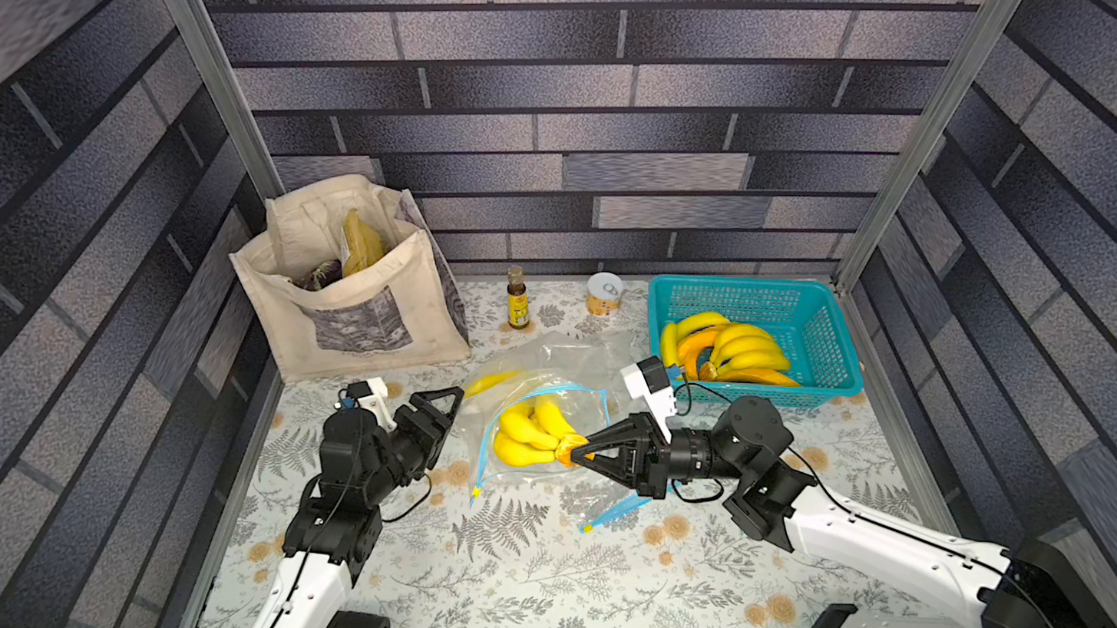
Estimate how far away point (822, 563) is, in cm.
85.1
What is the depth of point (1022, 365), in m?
0.79
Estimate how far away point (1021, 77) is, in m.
0.80
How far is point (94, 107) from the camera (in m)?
0.67
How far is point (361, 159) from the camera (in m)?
1.04
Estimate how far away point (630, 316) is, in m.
1.17
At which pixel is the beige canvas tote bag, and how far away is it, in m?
(345, 276), 0.851 m
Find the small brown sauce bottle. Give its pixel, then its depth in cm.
(518, 292), 107.5 cm
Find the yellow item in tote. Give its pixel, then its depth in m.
(366, 244), 0.969 m
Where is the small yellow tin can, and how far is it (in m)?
(603, 289), 1.137 m
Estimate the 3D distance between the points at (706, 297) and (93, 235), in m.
1.06
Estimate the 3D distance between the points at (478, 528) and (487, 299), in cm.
49.4
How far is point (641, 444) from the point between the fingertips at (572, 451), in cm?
8.1
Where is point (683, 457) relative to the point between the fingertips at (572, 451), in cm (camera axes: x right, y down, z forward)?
12.4, 0.4, -1.8
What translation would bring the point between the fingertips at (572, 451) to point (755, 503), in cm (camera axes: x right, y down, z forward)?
19.7, 4.8, -3.9
